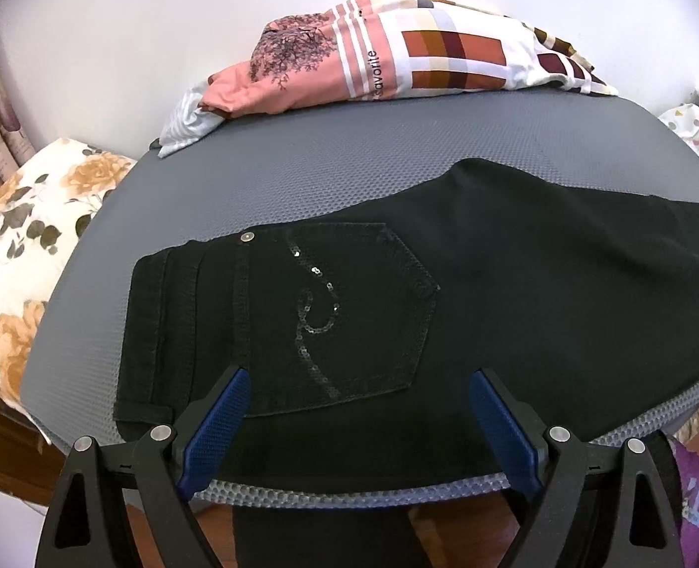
the spot at (236, 413) vs the spot at (420, 436) farther: spot at (420, 436)
depth at the spot at (341, 498) (m): 0.12
the spot at (576, 66) distance from lens (m): 0.35
the spot at (153, 246) range from camera (m): 0.30
distance camera to the spot at (315, 255) (m): 0.19
